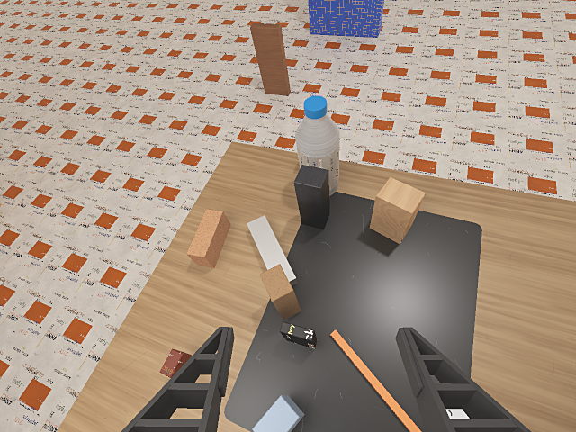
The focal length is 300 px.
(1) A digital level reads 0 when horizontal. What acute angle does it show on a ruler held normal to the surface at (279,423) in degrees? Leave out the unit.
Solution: 90
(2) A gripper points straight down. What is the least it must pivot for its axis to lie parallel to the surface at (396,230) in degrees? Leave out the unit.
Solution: 0
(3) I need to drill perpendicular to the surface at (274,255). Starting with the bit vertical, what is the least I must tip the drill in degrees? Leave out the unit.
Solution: 0
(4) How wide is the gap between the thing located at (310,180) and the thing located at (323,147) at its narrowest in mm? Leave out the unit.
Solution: 24
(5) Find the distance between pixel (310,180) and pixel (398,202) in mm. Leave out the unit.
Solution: 115
